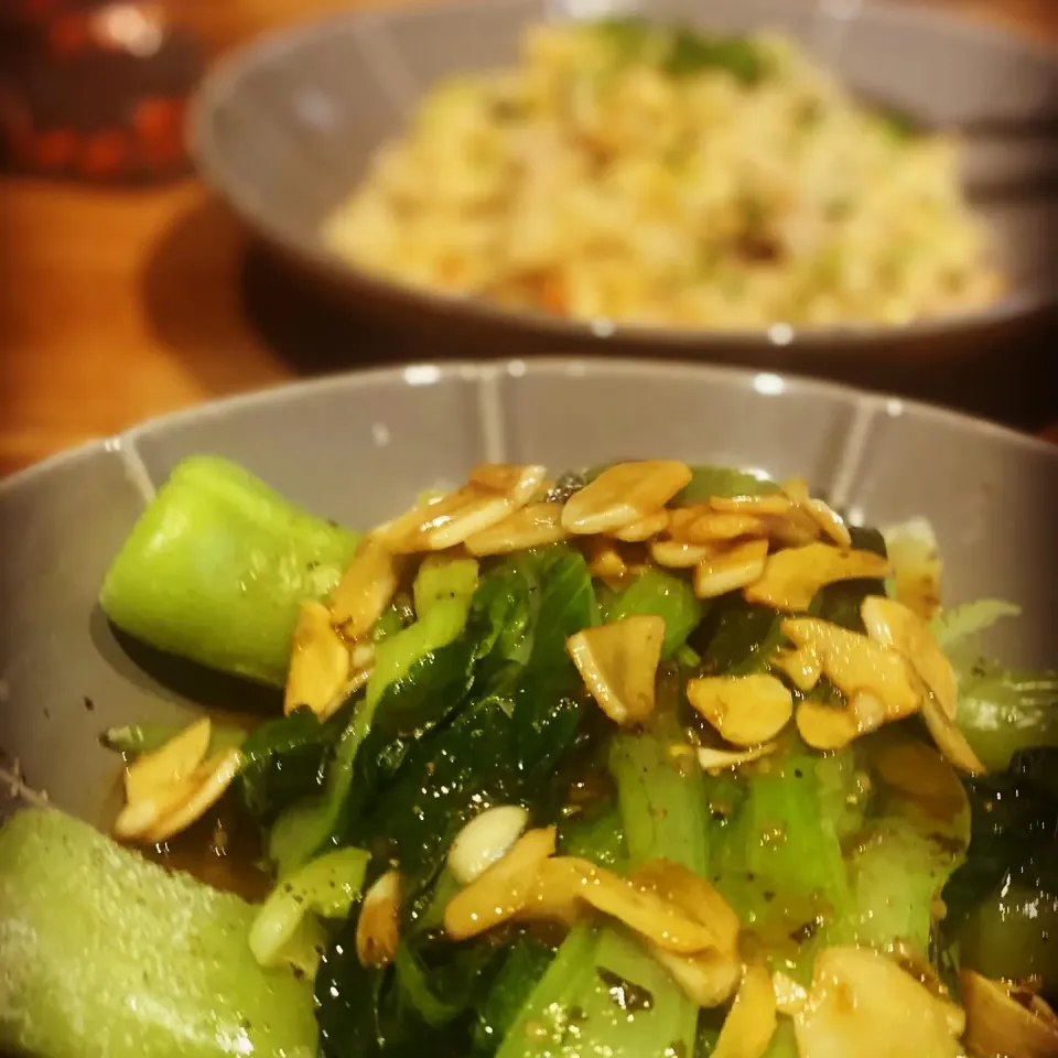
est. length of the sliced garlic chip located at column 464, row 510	0.03 m
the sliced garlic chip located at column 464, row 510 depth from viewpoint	0.28 m
